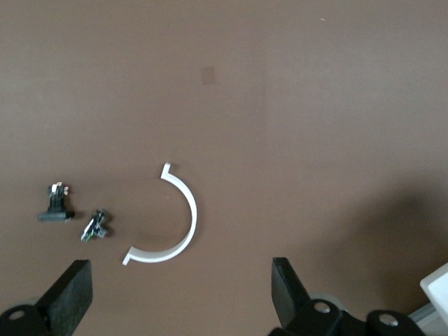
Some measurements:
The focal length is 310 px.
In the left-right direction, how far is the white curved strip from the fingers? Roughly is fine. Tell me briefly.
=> Just about 10cm left.
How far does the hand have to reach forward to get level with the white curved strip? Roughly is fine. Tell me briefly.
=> Looks like 36cm.
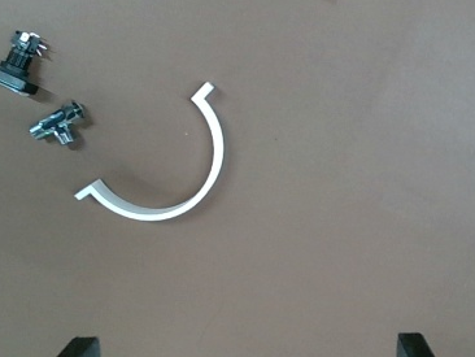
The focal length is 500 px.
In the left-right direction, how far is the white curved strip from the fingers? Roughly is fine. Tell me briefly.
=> Just about 19cm left.
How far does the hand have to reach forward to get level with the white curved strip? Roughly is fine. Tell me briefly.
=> Looks like 39cm.
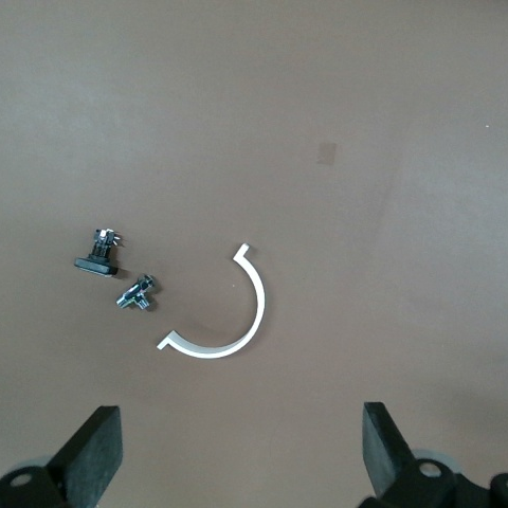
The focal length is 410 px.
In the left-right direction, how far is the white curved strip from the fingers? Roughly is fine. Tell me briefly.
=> Just about 13cm left.
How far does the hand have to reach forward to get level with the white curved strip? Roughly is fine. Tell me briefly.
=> Looks like 42cm.
